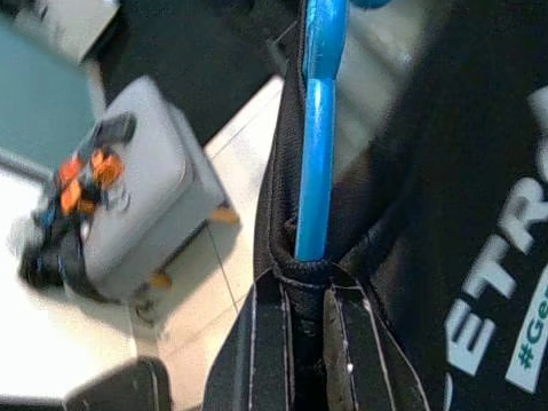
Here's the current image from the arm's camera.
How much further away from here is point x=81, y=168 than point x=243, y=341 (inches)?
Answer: 49 inches.
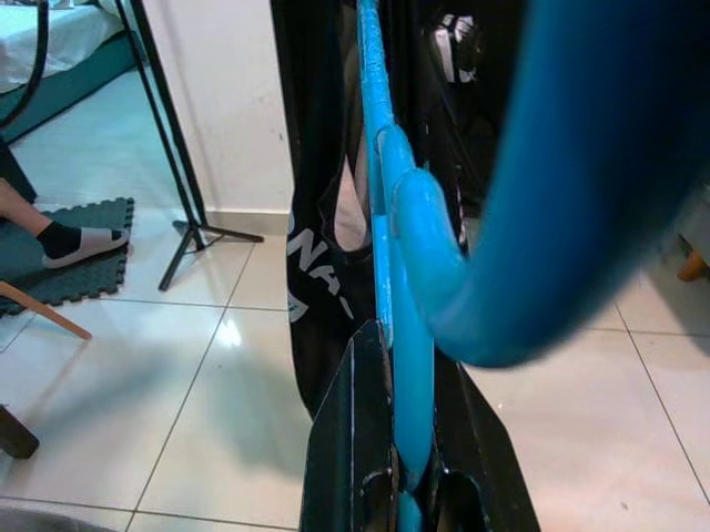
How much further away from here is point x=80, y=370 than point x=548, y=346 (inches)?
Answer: 41 inches.
